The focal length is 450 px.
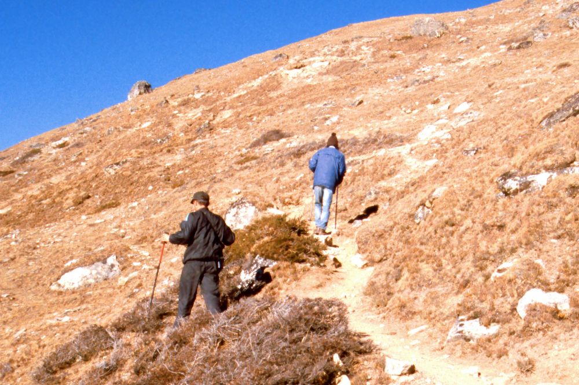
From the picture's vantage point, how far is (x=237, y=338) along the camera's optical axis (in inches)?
231

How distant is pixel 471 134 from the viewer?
1426 centimetres

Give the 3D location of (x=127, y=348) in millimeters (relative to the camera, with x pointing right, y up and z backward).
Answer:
(-2593, -2505, -7137)

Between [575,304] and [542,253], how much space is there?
1366 mm

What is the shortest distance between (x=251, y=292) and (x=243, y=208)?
16.2ft

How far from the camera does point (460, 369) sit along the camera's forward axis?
197 inches

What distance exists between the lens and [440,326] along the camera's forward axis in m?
5.99

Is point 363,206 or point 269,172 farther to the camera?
point 269,172

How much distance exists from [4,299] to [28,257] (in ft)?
12.6

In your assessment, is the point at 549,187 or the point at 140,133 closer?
the point at 549,187

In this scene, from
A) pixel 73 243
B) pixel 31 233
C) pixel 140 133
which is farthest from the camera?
pixel 140 133

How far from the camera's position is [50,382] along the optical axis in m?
7.06

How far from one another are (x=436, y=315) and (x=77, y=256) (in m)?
11.4

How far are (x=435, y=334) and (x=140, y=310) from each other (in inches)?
217

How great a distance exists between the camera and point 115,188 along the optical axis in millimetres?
22219

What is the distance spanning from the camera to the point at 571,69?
18859mm

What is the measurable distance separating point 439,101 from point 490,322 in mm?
17637

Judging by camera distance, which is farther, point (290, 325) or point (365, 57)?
point (365, 57)

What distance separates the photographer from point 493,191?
8.98m

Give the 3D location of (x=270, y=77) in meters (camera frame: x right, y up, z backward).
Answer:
(-1.58, 9.68, -37.44)

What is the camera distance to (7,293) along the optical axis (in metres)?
12.2

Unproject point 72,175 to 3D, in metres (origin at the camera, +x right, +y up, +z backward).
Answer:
(-13.13, 1.05, -26.89)

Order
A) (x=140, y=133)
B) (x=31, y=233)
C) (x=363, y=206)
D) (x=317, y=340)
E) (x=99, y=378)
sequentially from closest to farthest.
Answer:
(x=317, y=340), (x=99, y=378), (x=363, y=206), (x=31, y=233), (x=140, y=133)
